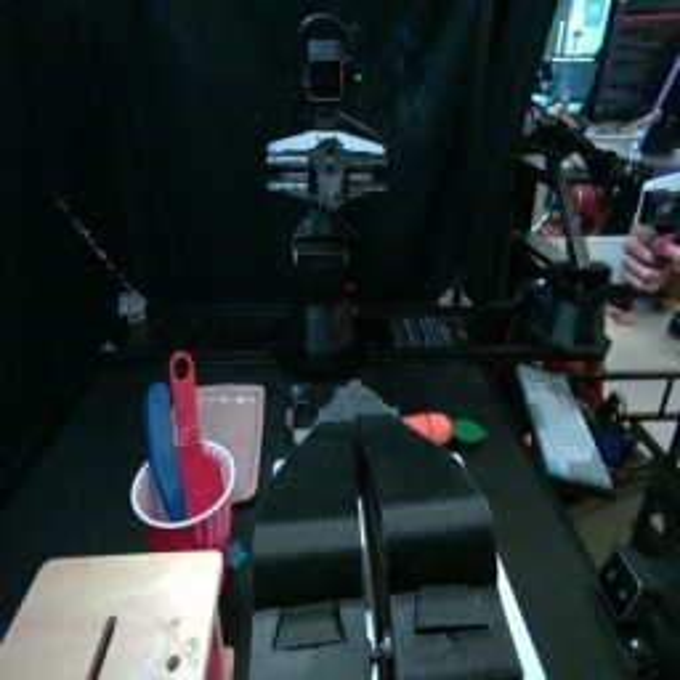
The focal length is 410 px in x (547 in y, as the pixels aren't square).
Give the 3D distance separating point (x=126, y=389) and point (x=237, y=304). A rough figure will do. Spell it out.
twenty-nine centimetres
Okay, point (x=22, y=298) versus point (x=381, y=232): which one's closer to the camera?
point (x=22, y=298)
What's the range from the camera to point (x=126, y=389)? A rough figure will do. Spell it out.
sixty-nine centimetres
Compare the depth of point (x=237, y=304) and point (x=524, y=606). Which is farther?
point (x=237, y=304)
